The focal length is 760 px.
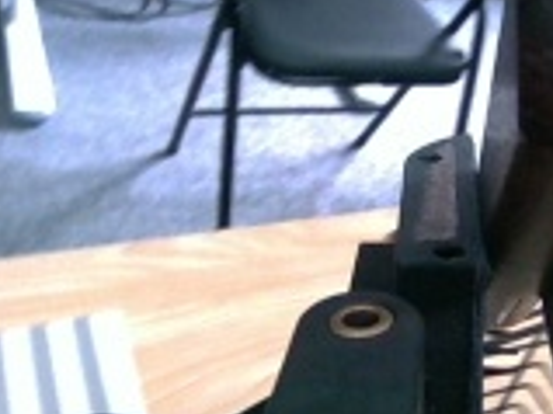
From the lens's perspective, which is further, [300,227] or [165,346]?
[300,227]

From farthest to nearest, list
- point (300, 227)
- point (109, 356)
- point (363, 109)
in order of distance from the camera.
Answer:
point (363, 109) > point (300, 227) > point (109, 356)

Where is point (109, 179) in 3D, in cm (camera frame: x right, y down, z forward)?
(-29.6, -5.3, 149.0)

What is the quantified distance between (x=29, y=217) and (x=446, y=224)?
1.376 meters

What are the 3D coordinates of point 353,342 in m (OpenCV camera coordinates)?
(0.007, 0.012, 0.070)

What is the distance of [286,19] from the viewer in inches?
45.78

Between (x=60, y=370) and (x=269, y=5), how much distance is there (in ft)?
2.793

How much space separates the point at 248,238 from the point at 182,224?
35.20 inches

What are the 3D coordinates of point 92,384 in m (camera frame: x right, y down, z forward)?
(-0.095, 0.095, 0.438)

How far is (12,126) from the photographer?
5.154 ft

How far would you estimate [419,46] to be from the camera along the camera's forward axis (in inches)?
45.99

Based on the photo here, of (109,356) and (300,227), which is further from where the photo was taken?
(300,227)

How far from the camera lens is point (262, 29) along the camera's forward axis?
1.125 metres

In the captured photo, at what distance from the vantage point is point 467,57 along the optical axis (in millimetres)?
1218

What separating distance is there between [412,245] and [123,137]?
1.547 m

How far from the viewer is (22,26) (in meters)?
1.766

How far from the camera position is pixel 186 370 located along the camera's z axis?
1.486 feet

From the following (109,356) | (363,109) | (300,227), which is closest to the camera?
(109,356)

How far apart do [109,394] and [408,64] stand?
0.827 meters

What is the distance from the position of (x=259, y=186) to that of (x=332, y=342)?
143.9 centimetres

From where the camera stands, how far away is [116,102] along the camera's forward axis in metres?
1.678

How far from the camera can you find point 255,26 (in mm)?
1128
